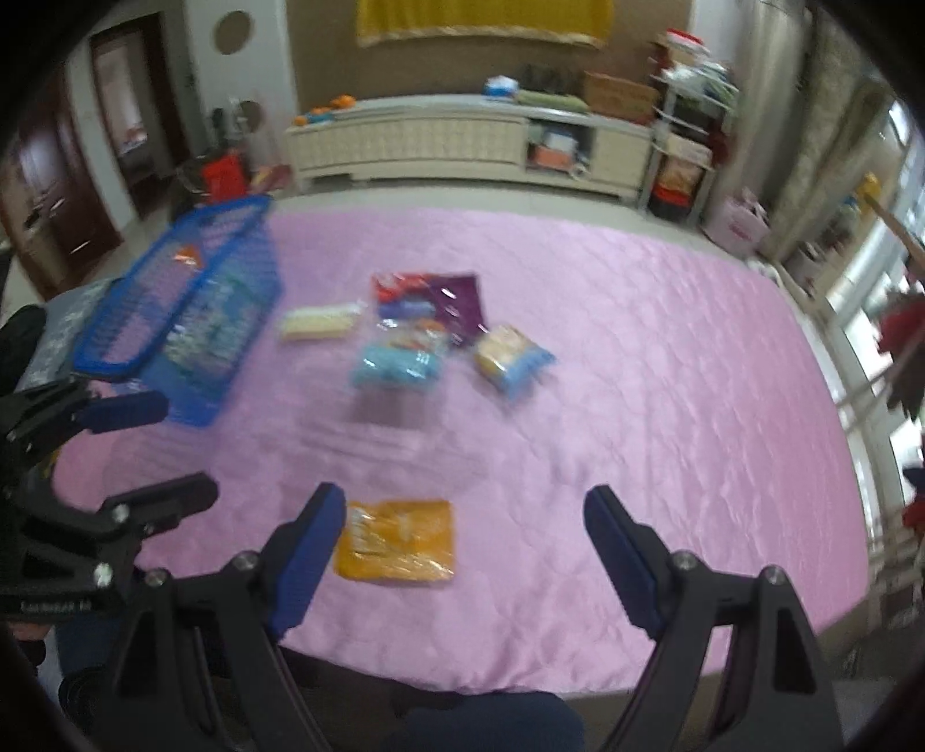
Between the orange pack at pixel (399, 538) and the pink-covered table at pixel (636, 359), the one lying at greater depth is the pink-covered table.
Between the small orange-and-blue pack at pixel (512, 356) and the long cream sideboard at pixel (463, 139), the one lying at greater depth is the long cream sideboard.
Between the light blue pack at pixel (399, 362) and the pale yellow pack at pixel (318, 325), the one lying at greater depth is the pale yellow pack.
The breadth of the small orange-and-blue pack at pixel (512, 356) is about 6.0cm.
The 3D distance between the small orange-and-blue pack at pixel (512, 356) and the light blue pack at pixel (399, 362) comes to 9.5cm.
